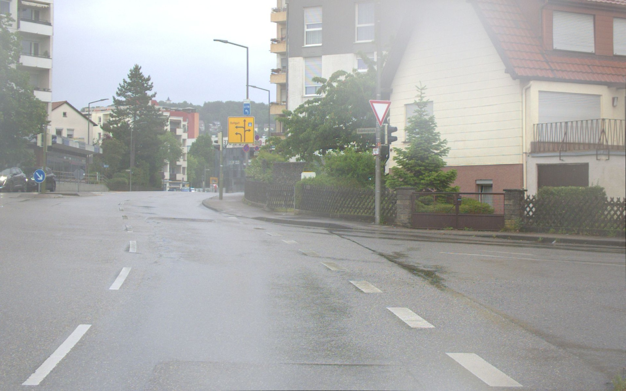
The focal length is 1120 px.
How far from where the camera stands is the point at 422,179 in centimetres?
3187

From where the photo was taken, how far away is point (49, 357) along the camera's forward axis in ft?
29.5

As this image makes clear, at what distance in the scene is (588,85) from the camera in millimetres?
33364

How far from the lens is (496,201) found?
34.4 metres

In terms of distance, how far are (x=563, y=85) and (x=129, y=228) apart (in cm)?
1401

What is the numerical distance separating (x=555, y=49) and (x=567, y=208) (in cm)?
694

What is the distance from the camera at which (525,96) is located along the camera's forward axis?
3283 centimetres

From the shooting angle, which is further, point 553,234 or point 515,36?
point 515,36

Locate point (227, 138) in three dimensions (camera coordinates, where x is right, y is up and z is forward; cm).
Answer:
(-465, 296, 6246)

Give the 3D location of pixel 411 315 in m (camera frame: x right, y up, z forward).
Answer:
(1.08, -1.32, 11.97)

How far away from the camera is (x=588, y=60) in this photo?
33880 mm

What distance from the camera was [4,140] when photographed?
74939 mm

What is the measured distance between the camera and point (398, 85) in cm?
3888

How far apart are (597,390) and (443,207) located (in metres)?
23.2

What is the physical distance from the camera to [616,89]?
33.8m

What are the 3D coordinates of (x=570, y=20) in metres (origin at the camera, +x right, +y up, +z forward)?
(7.88, 5.16, 33.96)

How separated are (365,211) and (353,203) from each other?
0.50 m

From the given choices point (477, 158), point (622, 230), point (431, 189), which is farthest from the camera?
point (477, 158)

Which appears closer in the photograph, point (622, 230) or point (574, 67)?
point (622, 230)

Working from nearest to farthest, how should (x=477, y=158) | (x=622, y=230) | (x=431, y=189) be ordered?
(x=622, y=230) → (x=431, y=189) → (x=477, y=158)

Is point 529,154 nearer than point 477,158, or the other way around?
point 529,154

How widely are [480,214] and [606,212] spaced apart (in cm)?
329

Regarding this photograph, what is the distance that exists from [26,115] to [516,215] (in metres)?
51.7
